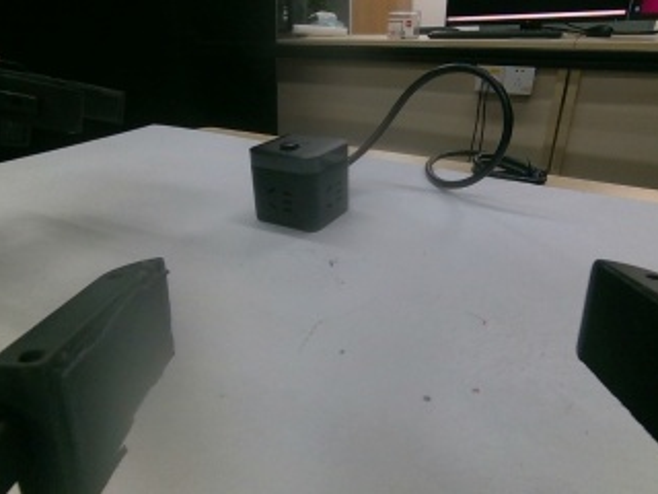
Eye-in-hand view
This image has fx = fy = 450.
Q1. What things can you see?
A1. Power strip, cord, table, keyboard, monitor, wall outlet

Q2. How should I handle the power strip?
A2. Grip it by its sides and avoid pulling on the cord.

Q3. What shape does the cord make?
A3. A loop

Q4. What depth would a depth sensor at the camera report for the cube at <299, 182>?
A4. 31.9 centimetres.

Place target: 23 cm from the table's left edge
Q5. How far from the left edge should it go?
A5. It should go 23 cm from the table's left edge.

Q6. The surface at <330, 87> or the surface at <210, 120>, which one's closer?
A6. The surface at <210, 120>.

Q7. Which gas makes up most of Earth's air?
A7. Nitrogen

